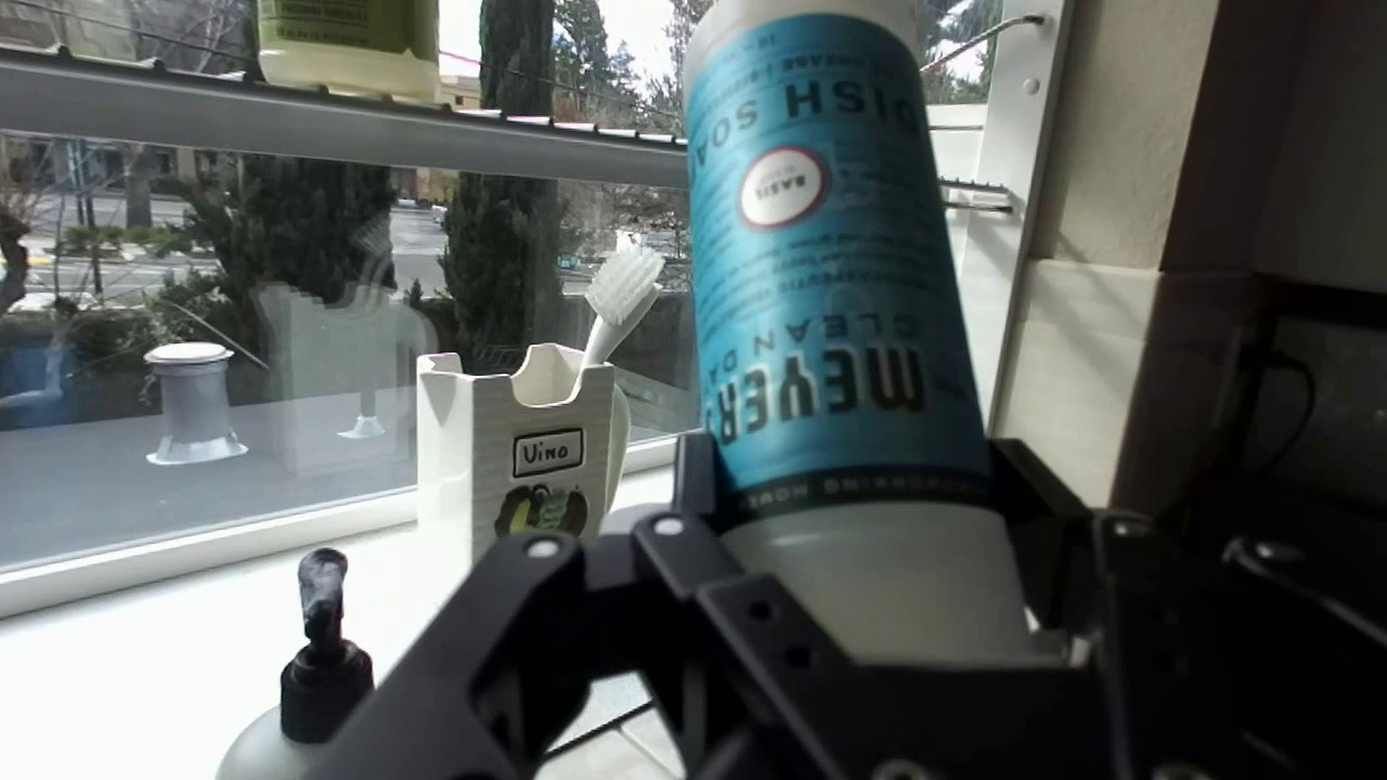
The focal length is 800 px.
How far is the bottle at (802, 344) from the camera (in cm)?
15.6
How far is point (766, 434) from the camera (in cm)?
14.3
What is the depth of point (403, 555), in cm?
64.7
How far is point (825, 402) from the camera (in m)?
0.140
